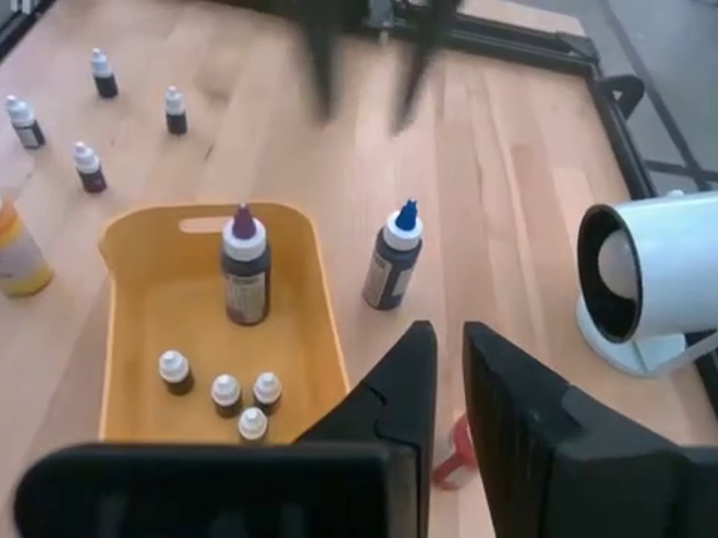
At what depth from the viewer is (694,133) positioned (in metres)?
2.33

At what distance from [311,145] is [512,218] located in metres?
0.23

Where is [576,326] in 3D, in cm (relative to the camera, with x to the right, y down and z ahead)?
(20.2, 5.3, 43.9)

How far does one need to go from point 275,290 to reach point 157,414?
12.7cm

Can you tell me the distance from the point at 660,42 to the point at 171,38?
3.30m

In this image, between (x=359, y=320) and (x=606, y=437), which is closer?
(x=606, y=437)

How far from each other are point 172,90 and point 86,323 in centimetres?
24.2

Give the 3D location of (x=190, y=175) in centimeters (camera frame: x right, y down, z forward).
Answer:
(-16.0, -9.0, 47.8)

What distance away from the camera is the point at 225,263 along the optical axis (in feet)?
1.10

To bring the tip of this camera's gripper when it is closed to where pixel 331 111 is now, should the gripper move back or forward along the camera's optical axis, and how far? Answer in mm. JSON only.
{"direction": "forward", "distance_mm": 104}

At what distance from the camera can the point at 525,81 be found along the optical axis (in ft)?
2.22

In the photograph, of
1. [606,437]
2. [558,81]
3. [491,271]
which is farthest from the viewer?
[558,81]

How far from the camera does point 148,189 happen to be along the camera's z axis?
1.510 feet

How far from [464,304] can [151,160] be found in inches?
12.88

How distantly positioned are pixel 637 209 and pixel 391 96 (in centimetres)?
35.7

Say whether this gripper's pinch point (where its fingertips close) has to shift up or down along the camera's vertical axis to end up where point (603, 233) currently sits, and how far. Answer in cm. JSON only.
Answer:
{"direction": "up", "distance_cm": 4.6}

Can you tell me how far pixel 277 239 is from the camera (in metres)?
0.38

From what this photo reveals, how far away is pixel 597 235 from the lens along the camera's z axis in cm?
38.2

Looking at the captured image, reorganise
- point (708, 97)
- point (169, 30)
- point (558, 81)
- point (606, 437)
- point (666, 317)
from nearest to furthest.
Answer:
point (606, 437)
point (666, 317)
point (169, 30)
point (558, 81)
point (708, 97)

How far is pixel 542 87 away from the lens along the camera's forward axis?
2.216 ft

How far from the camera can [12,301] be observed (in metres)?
0.38

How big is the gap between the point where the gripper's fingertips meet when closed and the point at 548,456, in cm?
4.9

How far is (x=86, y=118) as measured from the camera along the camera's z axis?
0.50 metres

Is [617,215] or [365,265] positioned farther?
[365,265]

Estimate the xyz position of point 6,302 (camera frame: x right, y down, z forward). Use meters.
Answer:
(-0.260, 0.025, 0.377)

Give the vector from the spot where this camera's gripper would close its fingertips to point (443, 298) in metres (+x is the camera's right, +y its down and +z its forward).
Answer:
(0.059, 0.008, 0.329)

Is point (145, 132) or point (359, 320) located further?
point (145, 132)
